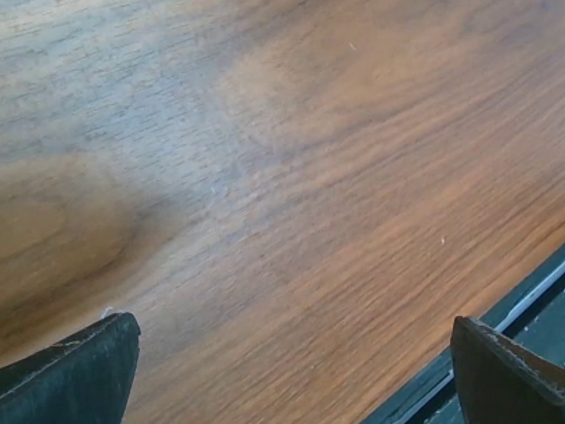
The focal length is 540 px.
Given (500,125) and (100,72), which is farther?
(500,125)

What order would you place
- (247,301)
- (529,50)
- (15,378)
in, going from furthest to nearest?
(529,50) > (247,301) > (15,378)

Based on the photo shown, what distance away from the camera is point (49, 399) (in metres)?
0.099

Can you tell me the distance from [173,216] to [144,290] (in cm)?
2.9

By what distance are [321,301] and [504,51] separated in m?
0.176

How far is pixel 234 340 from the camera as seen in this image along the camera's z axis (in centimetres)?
22.9

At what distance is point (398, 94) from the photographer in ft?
0.845

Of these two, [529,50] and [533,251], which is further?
[533,251]

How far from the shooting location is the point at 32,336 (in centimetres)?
18.2

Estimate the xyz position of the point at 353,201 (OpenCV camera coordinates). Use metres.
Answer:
(0.034, -0.005, 0.254)

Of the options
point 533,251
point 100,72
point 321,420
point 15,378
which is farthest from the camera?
point 533,251

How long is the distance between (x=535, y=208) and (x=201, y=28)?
0.260 metres

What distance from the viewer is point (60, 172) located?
17.8 cm

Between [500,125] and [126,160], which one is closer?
[126,160]

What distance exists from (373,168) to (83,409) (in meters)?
0.178

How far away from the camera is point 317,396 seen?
0.866 feet

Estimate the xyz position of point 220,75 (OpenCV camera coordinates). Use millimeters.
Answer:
(-22, -50, 204)

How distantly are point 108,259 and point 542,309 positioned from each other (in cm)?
32.0

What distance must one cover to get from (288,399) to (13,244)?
142 millimetres

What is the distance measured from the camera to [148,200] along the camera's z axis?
19.6 centimetres

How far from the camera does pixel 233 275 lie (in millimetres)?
222

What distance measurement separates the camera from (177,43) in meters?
0.192

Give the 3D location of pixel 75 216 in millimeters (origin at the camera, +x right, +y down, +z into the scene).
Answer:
(-68, 2, 183)
